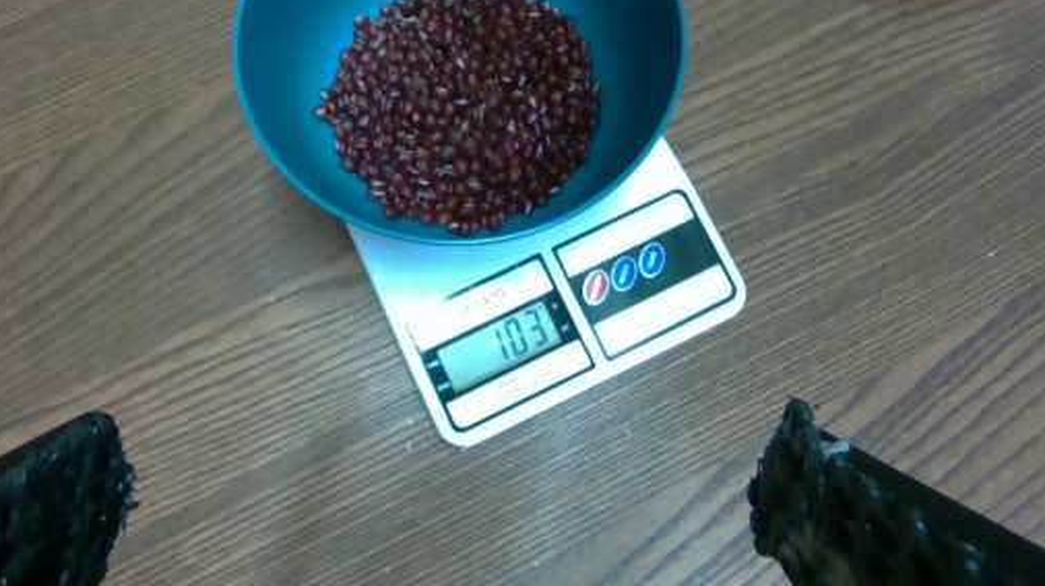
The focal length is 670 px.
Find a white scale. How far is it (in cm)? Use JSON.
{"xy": [527, 316], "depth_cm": 29.8}
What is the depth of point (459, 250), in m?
0.304
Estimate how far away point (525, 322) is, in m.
0.297
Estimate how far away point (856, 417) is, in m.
0.298
